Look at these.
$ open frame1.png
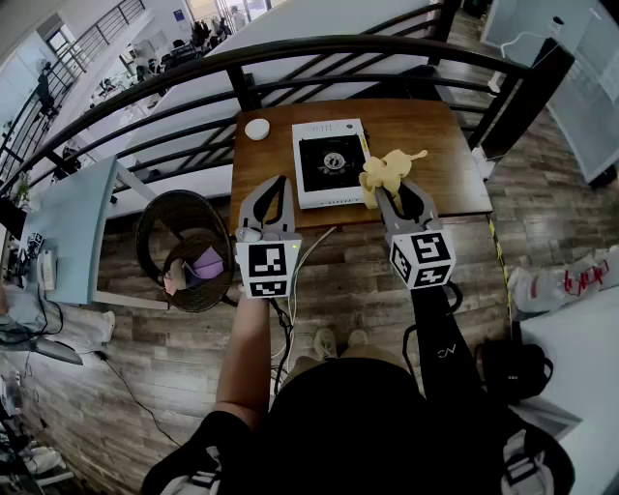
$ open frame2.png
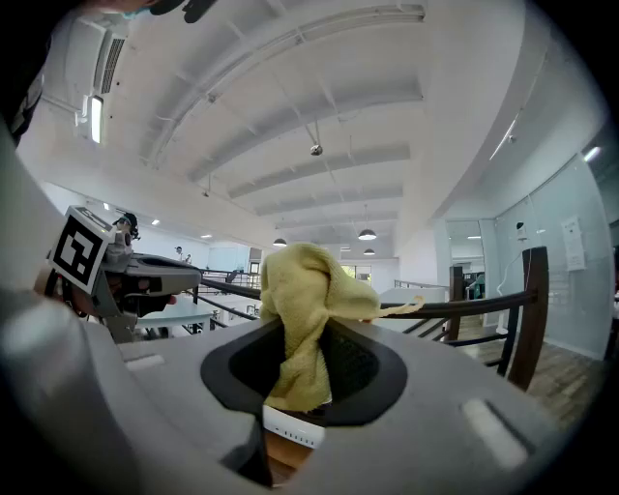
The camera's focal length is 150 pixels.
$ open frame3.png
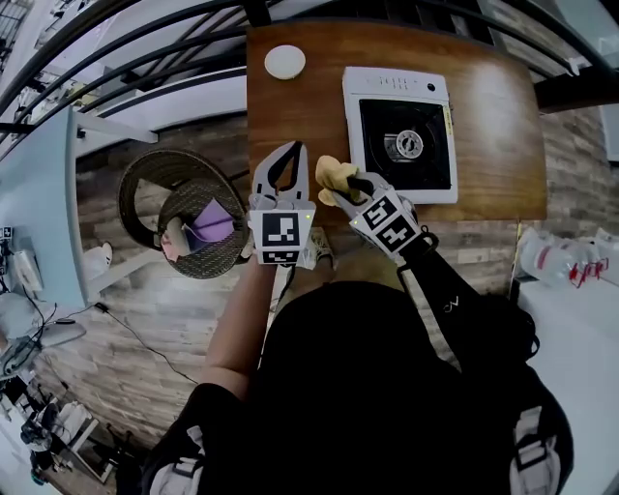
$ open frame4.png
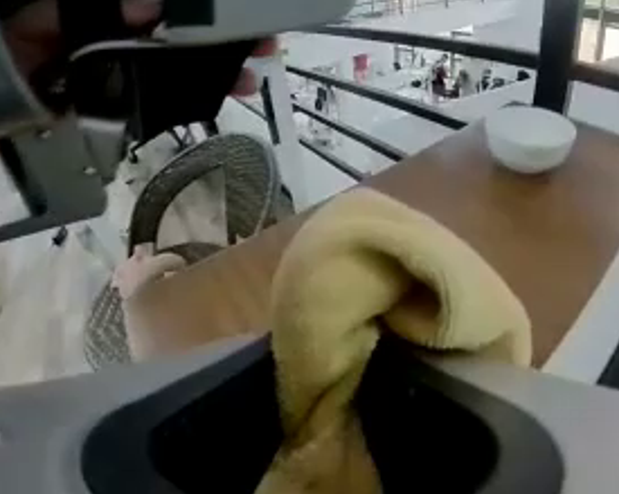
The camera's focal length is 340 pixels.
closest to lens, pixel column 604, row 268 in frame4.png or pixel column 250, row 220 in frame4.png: Pixel column 604, row 268 in frame4.png
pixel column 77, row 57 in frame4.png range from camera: 0.3 ft
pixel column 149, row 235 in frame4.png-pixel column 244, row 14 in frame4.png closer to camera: Pixel column 244, row 14 in frame4.png
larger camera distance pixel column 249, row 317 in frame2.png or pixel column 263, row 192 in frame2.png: Pixel column 263, row 192 in frame2.png
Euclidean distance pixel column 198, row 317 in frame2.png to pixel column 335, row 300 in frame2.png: 4.5 ft
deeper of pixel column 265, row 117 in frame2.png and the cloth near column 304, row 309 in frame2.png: Pixel column 265, row 117 in frame2.png
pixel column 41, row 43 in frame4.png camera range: 0.3 ft
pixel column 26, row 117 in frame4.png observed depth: 0.3 ft
